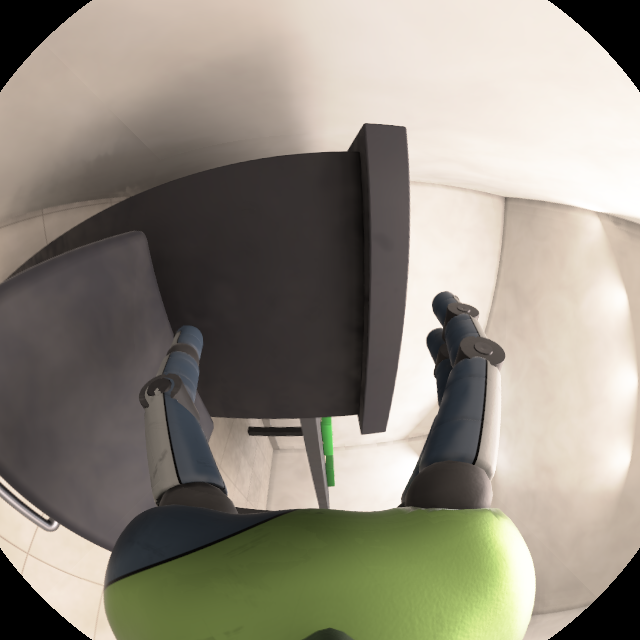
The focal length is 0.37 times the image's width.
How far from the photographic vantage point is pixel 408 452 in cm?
275.4

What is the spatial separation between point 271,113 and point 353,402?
0.540m

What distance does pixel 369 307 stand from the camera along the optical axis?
0.203 meters

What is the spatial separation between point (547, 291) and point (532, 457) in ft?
4.733

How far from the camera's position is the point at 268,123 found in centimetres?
39.4

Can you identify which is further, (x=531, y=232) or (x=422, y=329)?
(x=422, y=329)

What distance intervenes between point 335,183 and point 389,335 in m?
0.144

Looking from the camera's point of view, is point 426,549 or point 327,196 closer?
point 426,549

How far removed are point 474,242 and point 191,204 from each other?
225.9 centimetres

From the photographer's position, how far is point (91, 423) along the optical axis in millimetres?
77

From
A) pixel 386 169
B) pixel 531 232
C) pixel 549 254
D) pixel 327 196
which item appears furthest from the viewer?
pixel 531 232

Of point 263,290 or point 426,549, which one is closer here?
point 426,549

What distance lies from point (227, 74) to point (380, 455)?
11.542 ft

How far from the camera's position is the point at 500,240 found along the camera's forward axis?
5.644 ft

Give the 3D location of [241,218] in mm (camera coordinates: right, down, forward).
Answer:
(-68, -87, 183)

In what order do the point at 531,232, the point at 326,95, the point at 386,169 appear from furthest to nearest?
the point at 531,232 → the point at 326,95 → the point at 386,169

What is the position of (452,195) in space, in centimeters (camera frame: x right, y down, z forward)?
(110.2, -103.5, 156.7)

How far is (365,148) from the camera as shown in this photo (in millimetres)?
143

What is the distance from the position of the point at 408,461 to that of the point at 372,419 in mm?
3150

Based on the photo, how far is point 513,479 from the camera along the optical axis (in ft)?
4.553

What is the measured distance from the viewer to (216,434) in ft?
4.808

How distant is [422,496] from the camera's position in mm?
33

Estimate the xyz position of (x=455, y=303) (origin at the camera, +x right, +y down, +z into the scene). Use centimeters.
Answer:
(6.5, -0.8, 10.1)
